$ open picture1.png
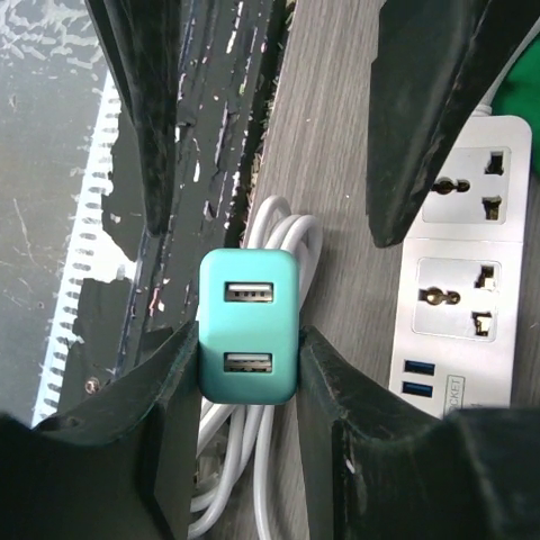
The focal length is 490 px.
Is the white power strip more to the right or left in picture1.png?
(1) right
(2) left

1

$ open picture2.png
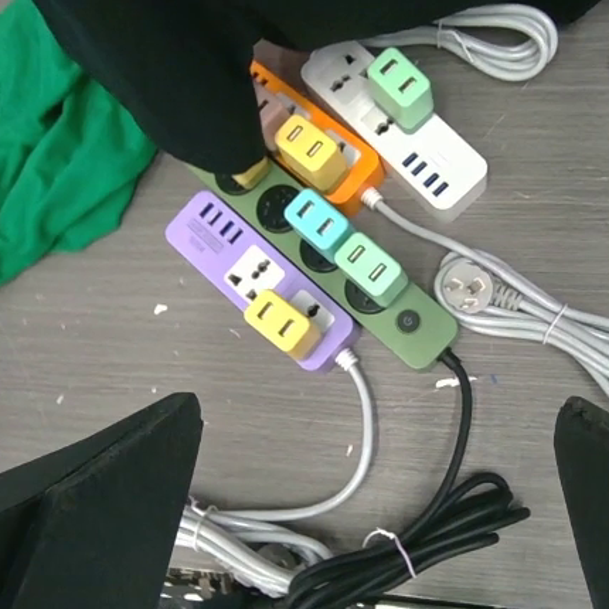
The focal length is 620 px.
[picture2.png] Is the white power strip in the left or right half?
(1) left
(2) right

2

